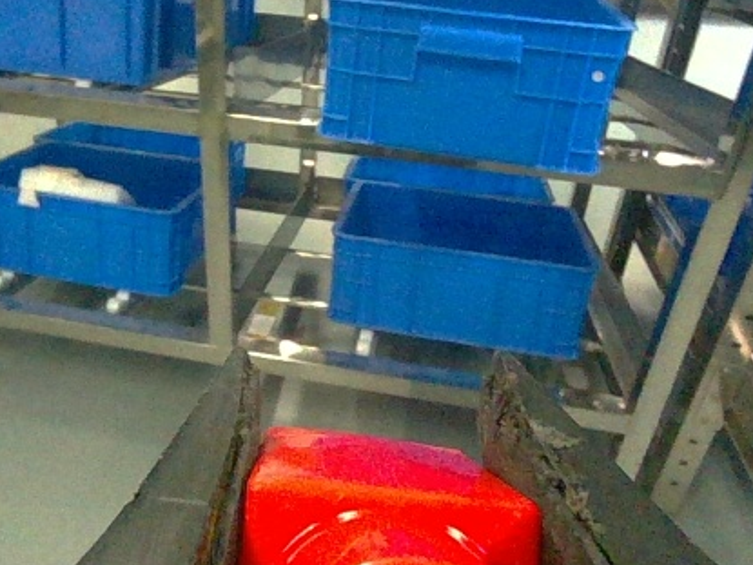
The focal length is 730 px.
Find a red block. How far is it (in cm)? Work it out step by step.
Position in the image: (380, 531)
Opposite edges: (238, 528), (541, 528)
Apparent size = 541 - 238 = 303 px
True size ≈ 3.2 cm
Depth = focal length × true size / apparent size = 730 × 3.2 / 303 = 7.7 cm
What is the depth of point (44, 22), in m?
1.038
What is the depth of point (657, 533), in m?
0.068
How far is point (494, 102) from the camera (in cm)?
79.1
